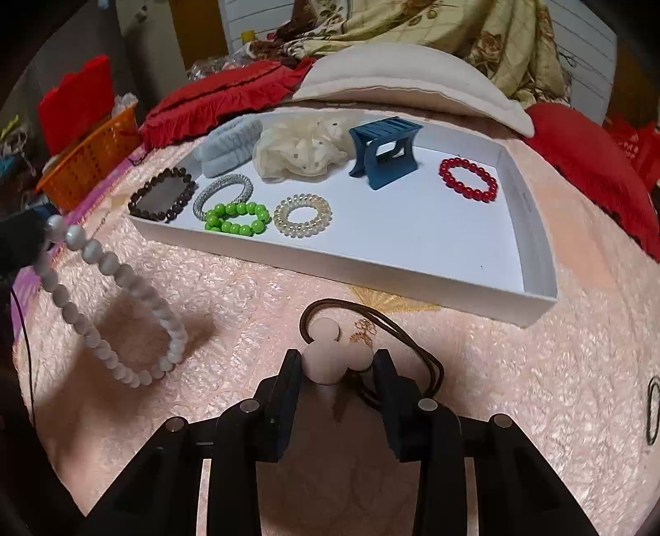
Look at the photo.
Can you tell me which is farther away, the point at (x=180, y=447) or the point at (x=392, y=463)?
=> the point at (x=392, y=463)
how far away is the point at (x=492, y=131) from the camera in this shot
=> ~277 mm
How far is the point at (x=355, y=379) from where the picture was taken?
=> ~121 mm
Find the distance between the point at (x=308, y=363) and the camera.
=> ~119 mm
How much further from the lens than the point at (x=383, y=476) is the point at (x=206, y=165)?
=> ~127 mm
